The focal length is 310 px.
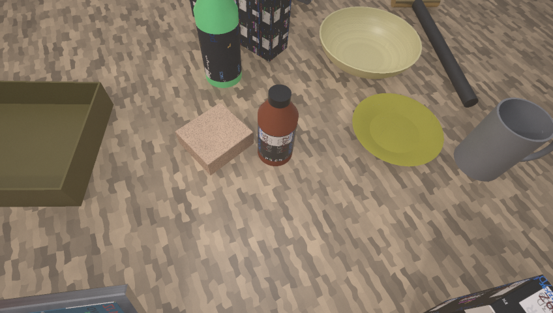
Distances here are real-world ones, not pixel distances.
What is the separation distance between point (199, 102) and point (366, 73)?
0.305 m

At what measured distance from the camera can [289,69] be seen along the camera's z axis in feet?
2.033

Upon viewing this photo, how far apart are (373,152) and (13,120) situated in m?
0.596

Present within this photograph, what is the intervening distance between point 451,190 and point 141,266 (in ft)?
1.542

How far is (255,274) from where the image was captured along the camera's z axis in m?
0.412

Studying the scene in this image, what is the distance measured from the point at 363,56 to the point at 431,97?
15.7 centimetres

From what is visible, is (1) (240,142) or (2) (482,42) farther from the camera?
(2) (482,42)

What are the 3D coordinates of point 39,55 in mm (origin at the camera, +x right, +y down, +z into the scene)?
(-460, -197, 607)

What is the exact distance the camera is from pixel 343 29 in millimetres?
665

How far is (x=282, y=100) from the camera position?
1.288ft

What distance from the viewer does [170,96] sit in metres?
0.567

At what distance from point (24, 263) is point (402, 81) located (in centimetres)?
67.7

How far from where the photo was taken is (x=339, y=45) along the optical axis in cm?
65.7

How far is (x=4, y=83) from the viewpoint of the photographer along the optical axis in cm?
49.7

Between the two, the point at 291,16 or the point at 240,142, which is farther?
the point at 291,16

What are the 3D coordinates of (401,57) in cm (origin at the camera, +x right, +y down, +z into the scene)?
(25.2, -19.9, 62.9)

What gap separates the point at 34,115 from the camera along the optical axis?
1.727 feet

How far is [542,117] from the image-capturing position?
1.455ft

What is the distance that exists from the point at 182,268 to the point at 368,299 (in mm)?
245

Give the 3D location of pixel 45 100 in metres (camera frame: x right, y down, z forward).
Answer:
(-0.392, -0.096, 0.532)

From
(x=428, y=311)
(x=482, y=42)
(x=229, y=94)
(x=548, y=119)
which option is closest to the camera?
(x=428, y=311)

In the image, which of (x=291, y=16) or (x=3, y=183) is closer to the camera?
(x=3, y=183)

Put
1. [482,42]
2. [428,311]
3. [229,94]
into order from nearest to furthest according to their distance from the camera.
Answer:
1. [428,311]
2. [229,94]
3. [482,42]
